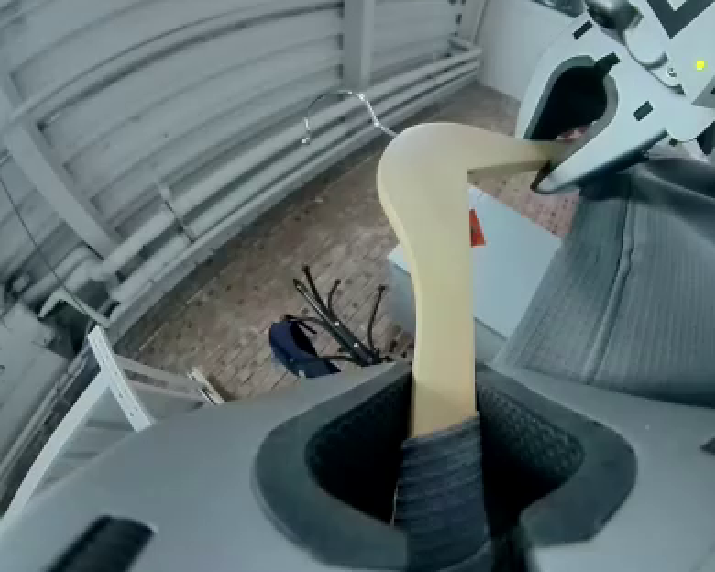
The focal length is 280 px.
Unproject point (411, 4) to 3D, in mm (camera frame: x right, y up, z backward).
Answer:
(313, 2473, -1662)

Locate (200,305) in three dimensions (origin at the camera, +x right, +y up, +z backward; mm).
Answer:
(-856, -124, -1520)

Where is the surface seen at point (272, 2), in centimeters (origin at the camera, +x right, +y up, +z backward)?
(-59.0, 148.2, -107.1)

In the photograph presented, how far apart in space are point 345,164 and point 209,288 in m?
1.250

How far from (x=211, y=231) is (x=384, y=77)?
2.049 meters

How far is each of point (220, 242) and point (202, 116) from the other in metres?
0.744

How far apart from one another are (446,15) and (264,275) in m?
3.164

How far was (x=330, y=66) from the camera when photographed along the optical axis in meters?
1.725

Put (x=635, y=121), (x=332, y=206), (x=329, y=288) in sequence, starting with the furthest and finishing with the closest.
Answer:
(x=332, y=206) > (x=329, y=288) > (x=635, y=121)

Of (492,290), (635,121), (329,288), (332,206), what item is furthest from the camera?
(332,206)

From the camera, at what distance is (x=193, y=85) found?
122.2 cm

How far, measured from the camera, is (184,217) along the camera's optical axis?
4.455 ft

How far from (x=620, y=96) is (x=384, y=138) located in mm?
2348

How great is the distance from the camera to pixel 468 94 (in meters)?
2.580

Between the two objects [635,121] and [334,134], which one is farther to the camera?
[334,134]

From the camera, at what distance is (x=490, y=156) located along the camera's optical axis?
119 mm

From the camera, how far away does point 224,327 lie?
1.466 m

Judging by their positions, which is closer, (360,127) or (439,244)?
(439,244)

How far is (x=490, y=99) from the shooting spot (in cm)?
253.7

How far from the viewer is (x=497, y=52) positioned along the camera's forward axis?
7.520 feet

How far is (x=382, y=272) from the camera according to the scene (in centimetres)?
157.0

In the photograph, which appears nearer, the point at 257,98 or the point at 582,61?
the point at 582,61

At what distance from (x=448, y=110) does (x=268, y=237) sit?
2191 millimetres
